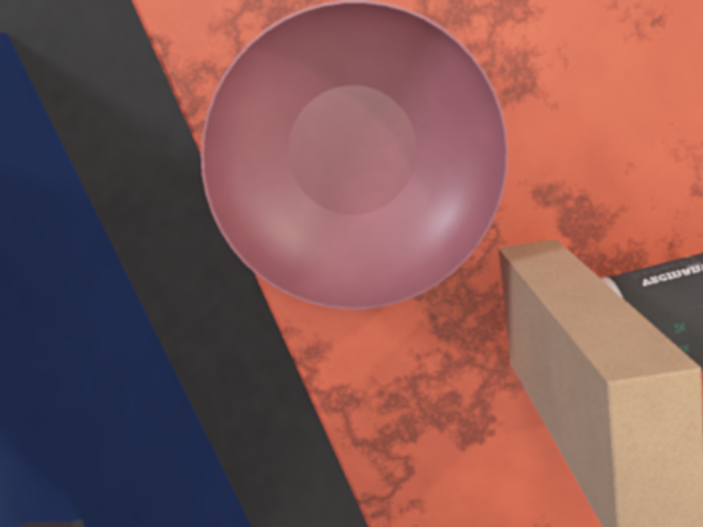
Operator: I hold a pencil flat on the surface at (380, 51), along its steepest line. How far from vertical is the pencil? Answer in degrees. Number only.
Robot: 59
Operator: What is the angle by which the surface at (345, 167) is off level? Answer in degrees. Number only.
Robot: 0
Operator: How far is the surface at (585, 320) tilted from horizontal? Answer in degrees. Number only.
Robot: 90
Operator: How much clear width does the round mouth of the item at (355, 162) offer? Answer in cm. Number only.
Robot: 15.0
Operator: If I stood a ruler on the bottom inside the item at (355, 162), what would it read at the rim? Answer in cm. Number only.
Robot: 4.5
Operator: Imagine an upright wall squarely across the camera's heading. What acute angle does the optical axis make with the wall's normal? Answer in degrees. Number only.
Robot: 76
